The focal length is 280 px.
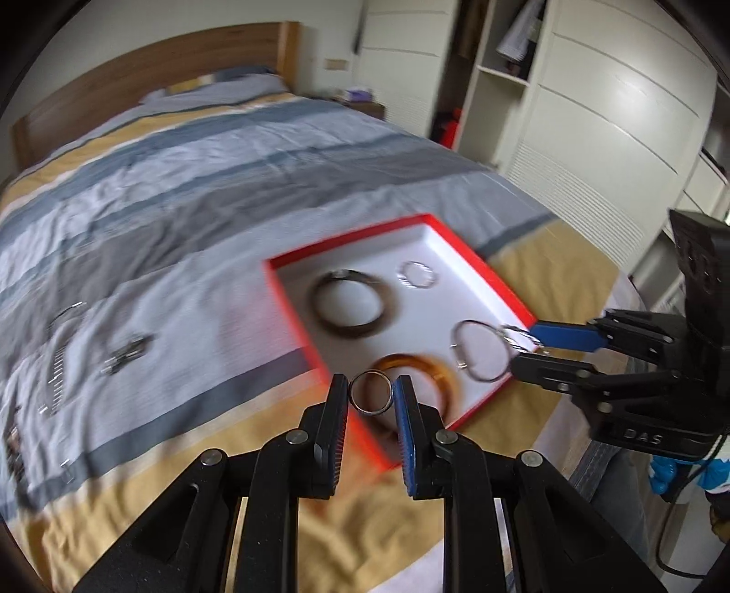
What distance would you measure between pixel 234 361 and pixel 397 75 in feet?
6.00

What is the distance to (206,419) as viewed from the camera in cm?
18.1

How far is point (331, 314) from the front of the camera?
0.857 feet

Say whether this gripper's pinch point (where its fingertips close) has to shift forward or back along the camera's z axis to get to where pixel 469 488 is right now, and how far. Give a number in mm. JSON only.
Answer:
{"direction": "back", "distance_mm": 74}

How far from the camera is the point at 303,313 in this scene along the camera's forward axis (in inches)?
10.09

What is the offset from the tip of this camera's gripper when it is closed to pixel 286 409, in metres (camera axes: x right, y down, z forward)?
(-0.065, 0.041, 0.071)

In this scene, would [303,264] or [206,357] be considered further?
[303,264]

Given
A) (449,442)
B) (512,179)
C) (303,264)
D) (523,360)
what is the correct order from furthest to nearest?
(512,179), (303,264), (523,360), (449,442)

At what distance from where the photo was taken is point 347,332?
0.25 m

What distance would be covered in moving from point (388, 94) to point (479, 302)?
5.762ft

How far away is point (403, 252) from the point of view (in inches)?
13.00

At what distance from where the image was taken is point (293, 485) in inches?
2.48

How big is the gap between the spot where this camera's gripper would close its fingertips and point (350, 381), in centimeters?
9.9

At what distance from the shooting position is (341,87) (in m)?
1.53

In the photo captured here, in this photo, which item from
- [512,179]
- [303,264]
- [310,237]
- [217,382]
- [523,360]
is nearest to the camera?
[523,360]

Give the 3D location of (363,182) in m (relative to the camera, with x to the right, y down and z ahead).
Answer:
(-0.013, -0.214, 0.436)

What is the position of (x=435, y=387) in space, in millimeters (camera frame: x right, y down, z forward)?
(55, 66, 233)

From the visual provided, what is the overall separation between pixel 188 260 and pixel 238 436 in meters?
0.22

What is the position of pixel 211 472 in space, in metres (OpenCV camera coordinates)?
(-0.043, 0.044, 0.057)

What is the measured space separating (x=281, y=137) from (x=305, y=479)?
75.0 cm

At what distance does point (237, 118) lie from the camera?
0.73 m

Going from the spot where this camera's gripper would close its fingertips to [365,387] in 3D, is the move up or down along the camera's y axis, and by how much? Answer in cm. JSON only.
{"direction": "down", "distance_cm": 2.7}

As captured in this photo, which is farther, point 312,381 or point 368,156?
point 368,156

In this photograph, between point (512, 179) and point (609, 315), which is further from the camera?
point (512, 179)

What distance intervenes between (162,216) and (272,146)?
0.33 meters

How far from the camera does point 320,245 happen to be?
0.27 m

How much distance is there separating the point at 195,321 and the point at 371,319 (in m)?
0.17
